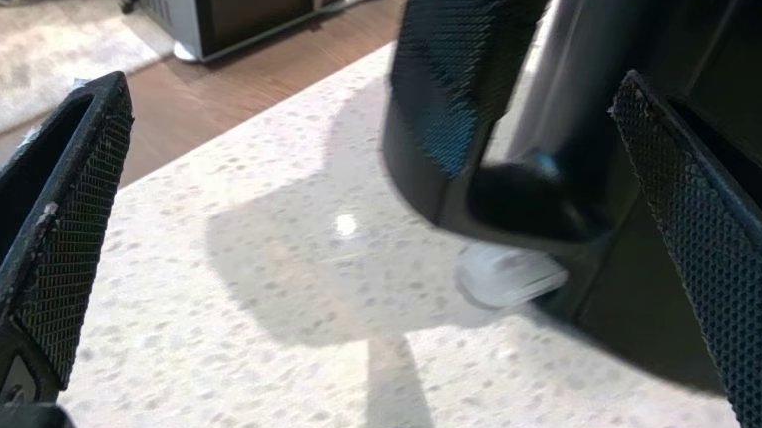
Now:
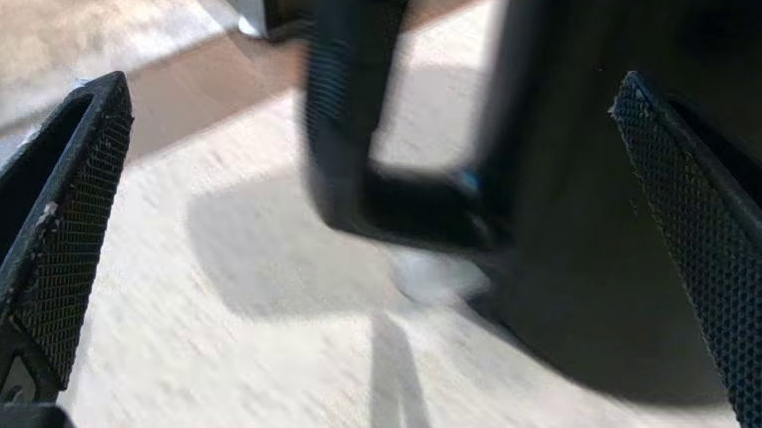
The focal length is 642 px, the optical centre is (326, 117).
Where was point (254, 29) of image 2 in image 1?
[191, 54]
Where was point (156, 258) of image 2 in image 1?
[184, 276]
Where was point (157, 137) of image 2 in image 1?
hidden
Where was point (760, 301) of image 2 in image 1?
on the gripper
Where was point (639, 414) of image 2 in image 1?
hidden
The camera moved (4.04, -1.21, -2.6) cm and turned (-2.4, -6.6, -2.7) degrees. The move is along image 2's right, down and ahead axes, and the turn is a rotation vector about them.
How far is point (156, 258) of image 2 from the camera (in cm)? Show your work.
Match in image 1: (184, 276)
Lens distortion: small
Corrected for the turn = (184, 276) rotated by (2.4, 6.6, 2.7) degrees = (254, 240)
Disparity in x = 254 - 156 = 98 px
Pixels from centre = 254 - 326 = -72 px
Depth = (focal length × move right - pixels from centre × move ahead) / disparity = (642 × 4.04 - (-72) × (-2.6)) / 98 = (2593.68 - 187.2) / 98 = 2406.48 / 98 = 24.6 cm
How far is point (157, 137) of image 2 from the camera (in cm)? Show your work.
Match in image 1: hidden, so can't triangulate
Depth by eye ≈ 138.8 cm
